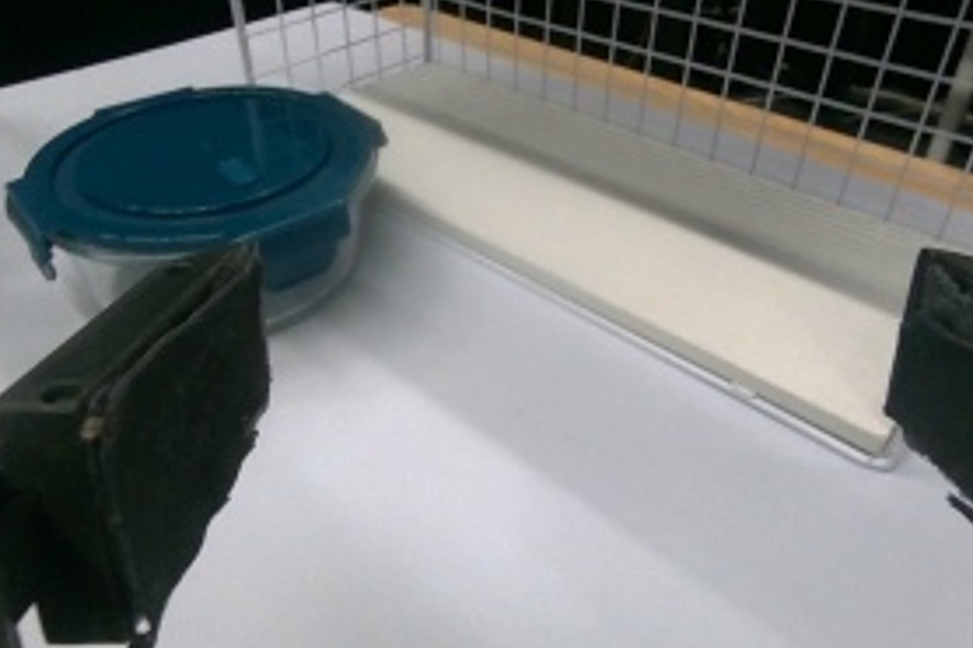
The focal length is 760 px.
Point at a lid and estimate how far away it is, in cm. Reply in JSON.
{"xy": [190, 169], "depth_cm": 32.1}
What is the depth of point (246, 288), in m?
0.085
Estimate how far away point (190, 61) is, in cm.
60.7
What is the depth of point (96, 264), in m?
0.296
